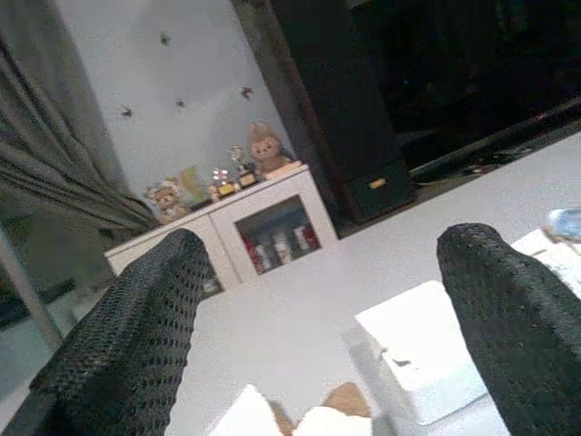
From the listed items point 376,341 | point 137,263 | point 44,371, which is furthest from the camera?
point 376,341

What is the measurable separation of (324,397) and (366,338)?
0.080 m

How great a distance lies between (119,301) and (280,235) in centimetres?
118.4

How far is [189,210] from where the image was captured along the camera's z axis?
4.710 feet

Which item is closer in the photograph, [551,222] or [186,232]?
[186,232]

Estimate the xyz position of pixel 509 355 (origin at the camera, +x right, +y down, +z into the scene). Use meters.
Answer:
(0.042, 0.026, 0.071)

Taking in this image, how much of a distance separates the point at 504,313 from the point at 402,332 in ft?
0.959

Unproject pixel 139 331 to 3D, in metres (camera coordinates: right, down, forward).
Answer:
(-0.027, 0.019, 0.063)

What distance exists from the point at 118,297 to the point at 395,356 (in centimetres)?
29.6

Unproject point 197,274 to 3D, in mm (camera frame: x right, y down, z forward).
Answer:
(-24, 14, 93)

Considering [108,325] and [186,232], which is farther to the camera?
[186,232]

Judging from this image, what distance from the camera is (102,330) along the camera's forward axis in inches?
2.38

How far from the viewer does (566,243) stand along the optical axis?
33.6 centimetres

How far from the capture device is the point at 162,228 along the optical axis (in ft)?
3.875

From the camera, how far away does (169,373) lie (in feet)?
0.234

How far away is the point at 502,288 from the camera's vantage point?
7.1 centimetres

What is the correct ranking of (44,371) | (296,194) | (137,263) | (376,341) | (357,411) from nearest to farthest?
1. (44,371)
2. (137,263)
3. (357,411)
4. (376,341)
5. (296,194)

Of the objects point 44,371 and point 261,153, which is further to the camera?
point 261,153

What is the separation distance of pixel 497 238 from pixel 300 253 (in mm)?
1201

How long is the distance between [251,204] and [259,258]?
0.184 m

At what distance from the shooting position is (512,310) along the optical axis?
6.8cm

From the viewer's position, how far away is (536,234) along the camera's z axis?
33.6 cm

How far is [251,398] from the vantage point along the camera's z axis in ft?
1.113
